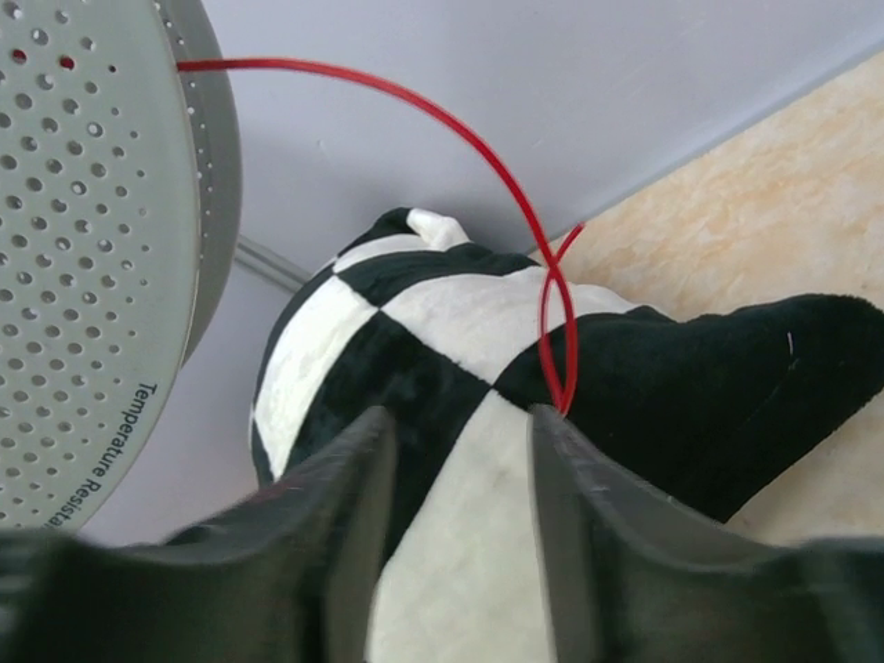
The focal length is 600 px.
| gap fingertips the plush black-and-white checked pillow at x=445, y=346 | 20.9 cm |
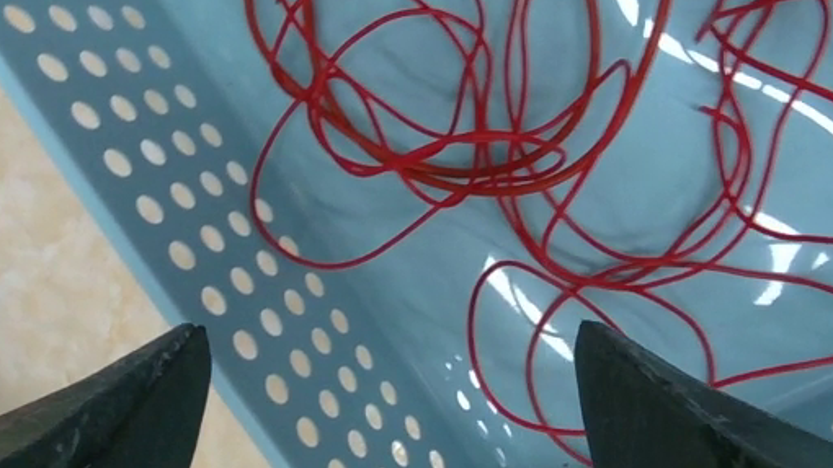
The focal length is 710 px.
| gap fingertips the pale blue perforated basket at x=209, y=168 | 10.1 cm |
